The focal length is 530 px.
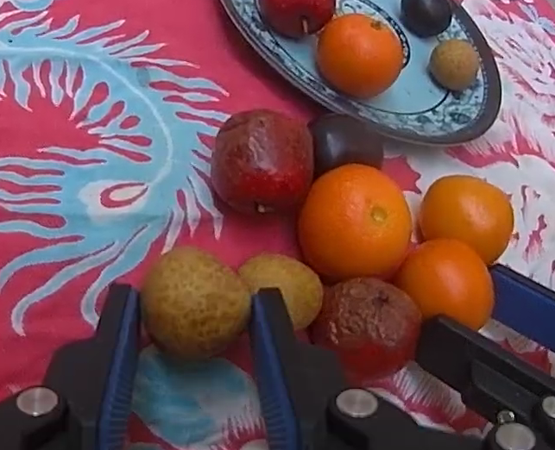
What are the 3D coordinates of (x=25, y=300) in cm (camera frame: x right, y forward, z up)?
(-6.4, 12.5, -2.1)

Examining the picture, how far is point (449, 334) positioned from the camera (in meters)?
0.142

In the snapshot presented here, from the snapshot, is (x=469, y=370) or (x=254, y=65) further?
(x=254, y=65)

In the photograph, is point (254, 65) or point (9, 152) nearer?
point (9, 152)

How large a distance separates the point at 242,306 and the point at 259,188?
0.134ft

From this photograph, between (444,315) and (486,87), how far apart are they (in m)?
0.138

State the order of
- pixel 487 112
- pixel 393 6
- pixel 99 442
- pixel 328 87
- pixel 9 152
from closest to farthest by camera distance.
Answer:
1. pixel 99 442
2. pixel 9 152
3. pixel 328 87
4. pixel 487 112
5. pixel 393 6

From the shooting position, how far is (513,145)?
0.242 metres

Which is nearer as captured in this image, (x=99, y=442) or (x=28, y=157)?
(x=99, y=442)

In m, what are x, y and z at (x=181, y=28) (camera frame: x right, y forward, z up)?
(-0.036, 0.193, 0.077)

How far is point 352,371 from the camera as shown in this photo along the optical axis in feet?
0.447

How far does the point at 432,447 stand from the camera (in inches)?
3.13

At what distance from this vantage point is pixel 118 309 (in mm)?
106

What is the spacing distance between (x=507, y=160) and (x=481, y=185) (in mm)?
71

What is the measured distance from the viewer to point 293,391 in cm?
8.7

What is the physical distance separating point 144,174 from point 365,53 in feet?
0.303

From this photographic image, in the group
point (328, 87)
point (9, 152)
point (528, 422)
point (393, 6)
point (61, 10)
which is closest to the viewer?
point (528, 422)

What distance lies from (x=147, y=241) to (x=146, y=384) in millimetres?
41

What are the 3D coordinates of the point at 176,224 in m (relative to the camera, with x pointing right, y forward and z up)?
(-0.030, 0.153, 0.000)

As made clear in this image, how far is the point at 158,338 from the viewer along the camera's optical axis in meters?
0.115

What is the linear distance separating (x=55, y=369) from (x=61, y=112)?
9.8 centimetres

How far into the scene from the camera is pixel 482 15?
30.7 centimetres

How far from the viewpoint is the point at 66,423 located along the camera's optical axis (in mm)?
75
